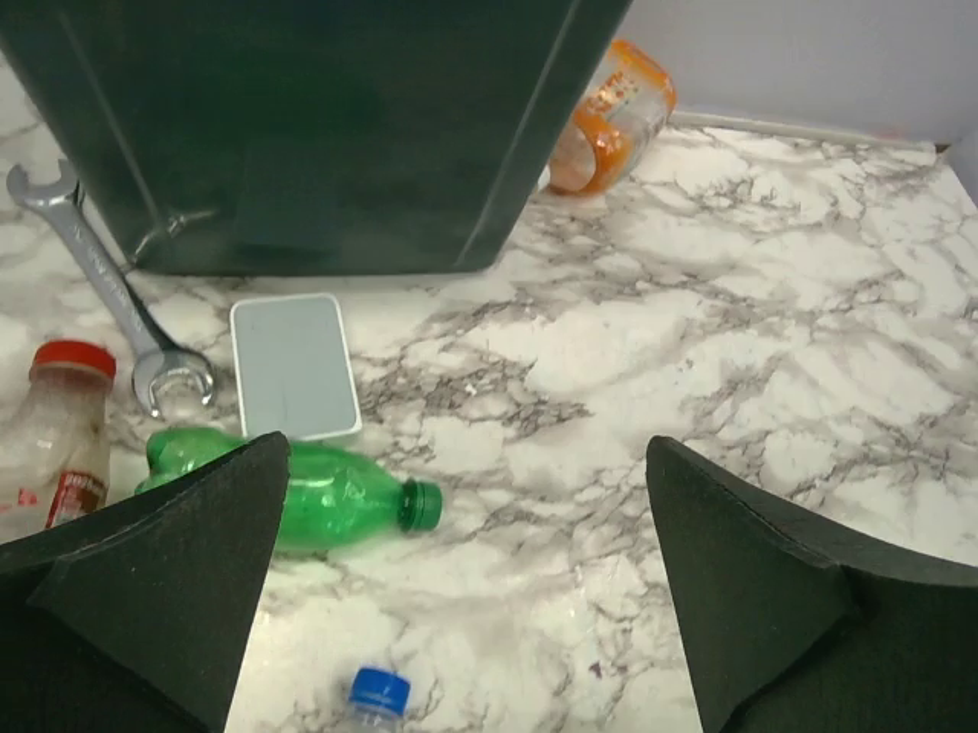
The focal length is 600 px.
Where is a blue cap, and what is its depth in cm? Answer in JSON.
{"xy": [375, 694], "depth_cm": 30.2}
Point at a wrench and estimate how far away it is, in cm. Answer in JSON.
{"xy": [103, 284], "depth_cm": 38.8}
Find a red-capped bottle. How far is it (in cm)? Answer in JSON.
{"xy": [55, 434], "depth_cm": 30.7}
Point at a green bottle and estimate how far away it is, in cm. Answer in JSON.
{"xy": [338, 500], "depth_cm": 32.0}
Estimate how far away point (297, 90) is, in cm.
27.8
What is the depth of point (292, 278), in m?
0.429
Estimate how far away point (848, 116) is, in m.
0.693
